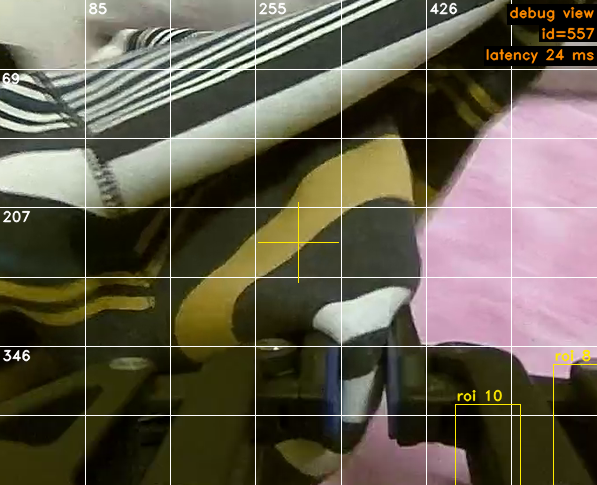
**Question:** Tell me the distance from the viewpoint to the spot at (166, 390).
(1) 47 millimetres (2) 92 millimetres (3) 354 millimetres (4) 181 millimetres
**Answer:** (2) 92 millimetres

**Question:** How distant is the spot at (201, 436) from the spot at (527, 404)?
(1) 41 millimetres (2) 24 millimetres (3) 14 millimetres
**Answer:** (1) 41 millimetres

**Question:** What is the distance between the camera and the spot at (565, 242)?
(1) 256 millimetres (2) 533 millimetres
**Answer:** (2) 533 millimetres

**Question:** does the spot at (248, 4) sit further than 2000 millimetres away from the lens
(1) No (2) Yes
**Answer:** (1) No

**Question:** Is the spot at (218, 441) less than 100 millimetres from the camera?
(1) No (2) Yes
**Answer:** (2) Yes

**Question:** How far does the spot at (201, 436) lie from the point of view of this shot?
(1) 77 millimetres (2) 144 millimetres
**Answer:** (1) 77 millimetres

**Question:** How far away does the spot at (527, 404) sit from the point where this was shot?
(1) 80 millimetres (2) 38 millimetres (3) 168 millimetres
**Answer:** (1) 80 millimetres

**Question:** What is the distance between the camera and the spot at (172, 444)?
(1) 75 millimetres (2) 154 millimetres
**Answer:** (1) 75 millimetres

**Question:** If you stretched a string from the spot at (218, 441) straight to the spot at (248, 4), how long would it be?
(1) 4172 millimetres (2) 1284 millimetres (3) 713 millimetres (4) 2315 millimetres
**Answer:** (3) 713 millimetres

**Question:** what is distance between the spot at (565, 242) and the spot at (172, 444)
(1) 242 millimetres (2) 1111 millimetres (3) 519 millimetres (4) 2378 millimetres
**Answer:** (3) 519 millimetres

